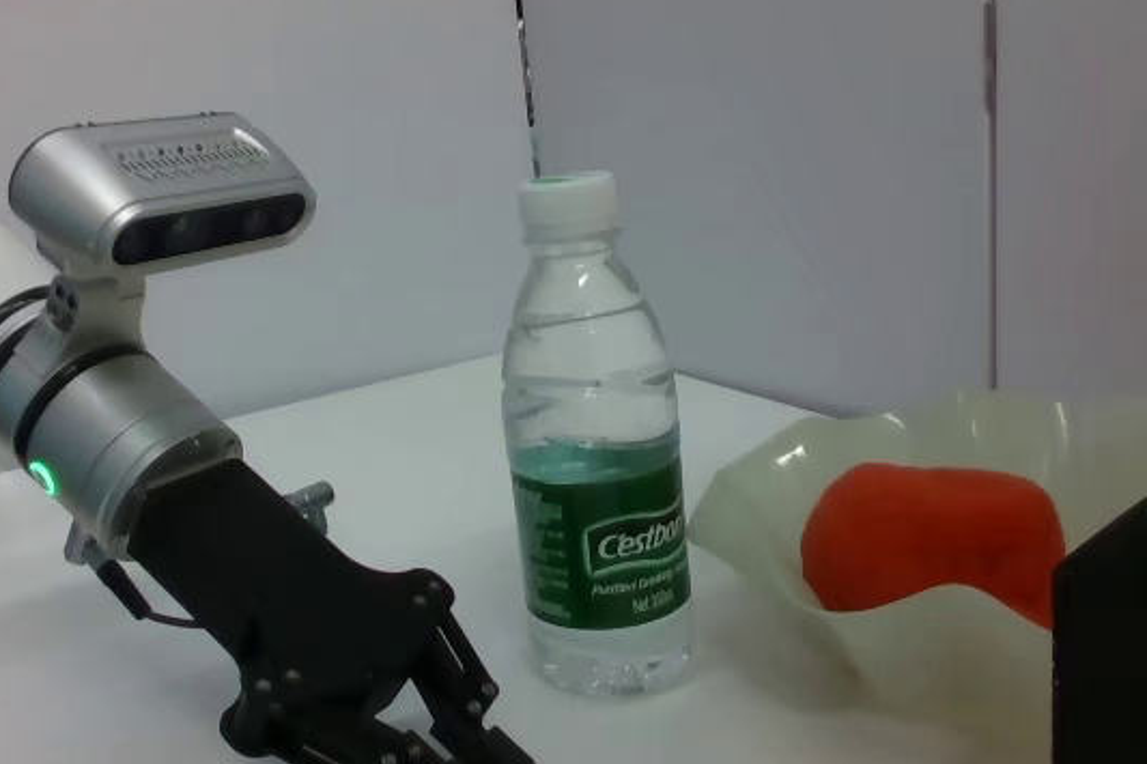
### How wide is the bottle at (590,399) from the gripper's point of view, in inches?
Around 2.3 inches.

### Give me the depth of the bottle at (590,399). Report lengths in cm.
Around 42.1 centimeters.

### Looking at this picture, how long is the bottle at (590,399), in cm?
Around 17.5 centimeters.

